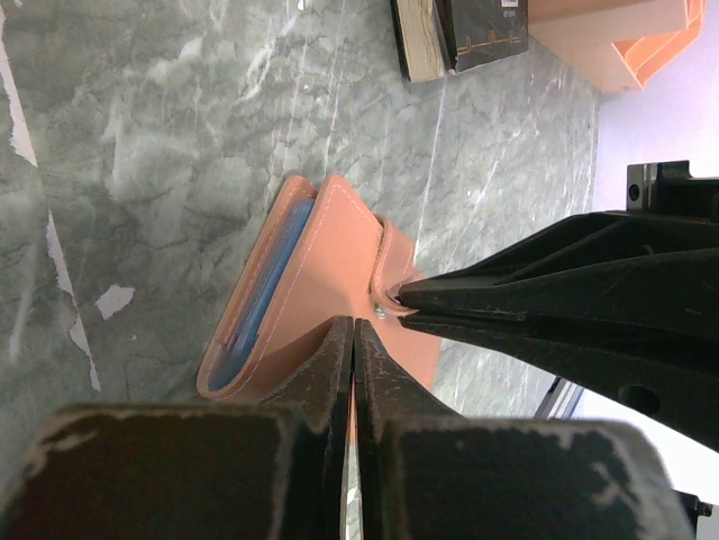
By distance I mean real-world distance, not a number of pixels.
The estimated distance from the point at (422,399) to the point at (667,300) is 0.067 m.
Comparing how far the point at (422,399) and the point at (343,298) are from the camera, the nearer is the point at (422,399).
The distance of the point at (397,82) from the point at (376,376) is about 0.137 m.
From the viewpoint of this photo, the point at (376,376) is 0.095 m away.
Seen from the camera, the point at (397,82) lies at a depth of 0.185 m.
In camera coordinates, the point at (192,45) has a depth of 0.112 m.
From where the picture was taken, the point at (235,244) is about 0.131 m away.
